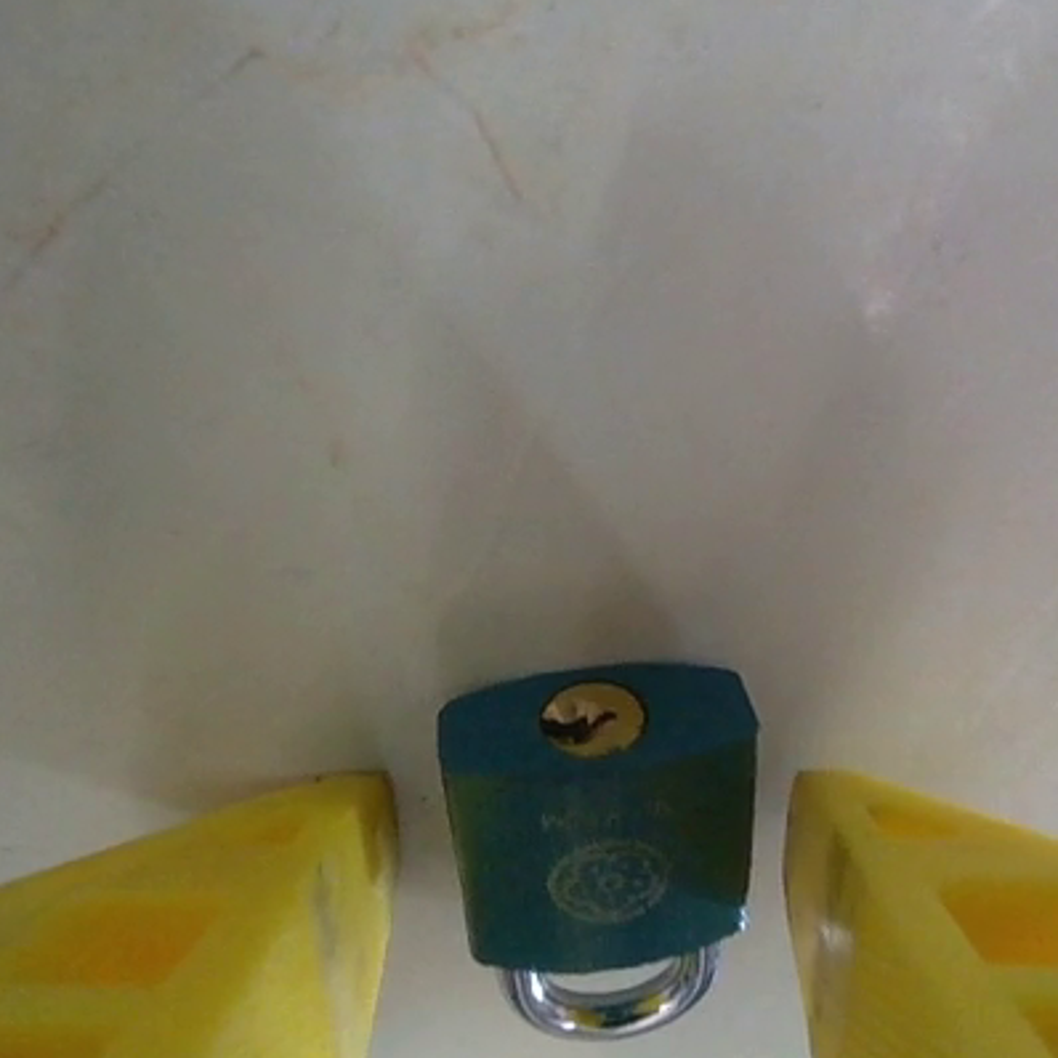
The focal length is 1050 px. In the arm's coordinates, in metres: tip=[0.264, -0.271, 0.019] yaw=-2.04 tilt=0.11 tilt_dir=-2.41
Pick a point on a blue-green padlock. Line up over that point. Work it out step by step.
Blue-green padlock: pixel (599, 849)
Going straight down, the gripper lands at: (582, 823)
Gap right in the picture ≈ 0.000 m
Gap up in the picture ≈ 0.009 m, after correcting for the viewing angle (in raw pixels, the point is below the landing spot)
Picture right, in the arm's axes = (cos(yaw), sin(yaw)) = (cos(-2.04), sin(-2.04)) = (-0.452, -0.892)
Picture up, in the arm's axes = (-sin(yaw), cos(yaw)) = (0.892, -0.452)
Move = gap right * picture right + gap up * picture up = 0.000 * (-0.452, -0.892) + 0.009 * (0.892, -0.452) = (0.008, -0.004) m
Target = tip + move = (0.264, -0.271) + (0.008, -0.004) = (0.272, -0.275) m
Length of the move = sqrt(0.008^2 + (-0.004)^2) = 0.009 m
Lined up before the move (within 0.02 m)? 0.009 < 0.02, so yes
